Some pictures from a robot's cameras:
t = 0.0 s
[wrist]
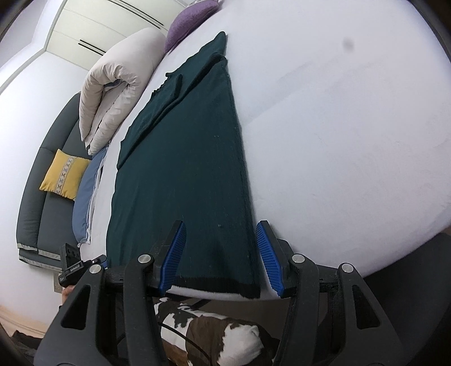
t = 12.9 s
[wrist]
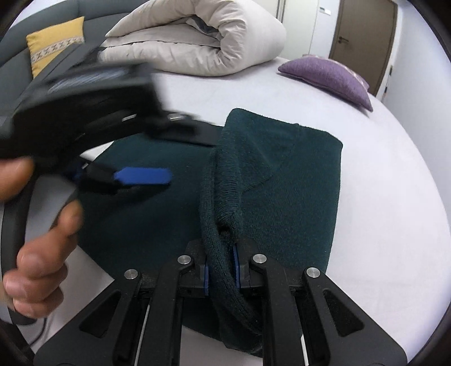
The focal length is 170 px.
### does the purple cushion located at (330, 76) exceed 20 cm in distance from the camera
Yes

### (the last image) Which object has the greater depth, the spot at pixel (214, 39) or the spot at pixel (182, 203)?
Comparing how far the spot at pixel (214, 39) and the spot at pixel (182, 203) are from the camera, the farther is the spot at pixel (214, 39).

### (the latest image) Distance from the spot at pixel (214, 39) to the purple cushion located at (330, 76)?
Going straight from the purple cushion located at (330, 76) to the spot at pixel (214, 39) covers 44.6 cm.

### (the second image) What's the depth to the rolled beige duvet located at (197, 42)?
By my estimate, the rolled beige duvet located at (197, 42) is 44.5 cm from the camera.

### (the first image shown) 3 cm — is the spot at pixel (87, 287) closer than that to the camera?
No

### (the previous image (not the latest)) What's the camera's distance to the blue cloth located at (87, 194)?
The blue cloth located at (87, 194) has a depth from the camera of 102.1 cm.

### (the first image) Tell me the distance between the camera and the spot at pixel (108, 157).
The spot at pixel (108, 157) is at a depth of 94.0 cm.

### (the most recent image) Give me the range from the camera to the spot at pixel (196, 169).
The camera is separated from the spot at pixel (196, 169) by 20.9 cm.

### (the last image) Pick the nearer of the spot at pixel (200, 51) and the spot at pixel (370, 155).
The spot at pixel (200, 51) and the spot at pixel (370, 155) differ in depth, and the closer of them is the spot at pixel (370, 155).

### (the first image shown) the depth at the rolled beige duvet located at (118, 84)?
Along the camera's viewing axis, the rolled beige duvet located at (118, 84) is 79.7 cm out.

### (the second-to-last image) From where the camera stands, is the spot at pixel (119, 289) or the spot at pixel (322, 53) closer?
For the spot at pixel (119, 289) versus the spot at pixel (322, 53), closer to the camera is the spot at pixel (119, 289).

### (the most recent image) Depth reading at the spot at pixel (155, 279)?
The depth of the spot at pixel (155, 279) is 6.7 cm.

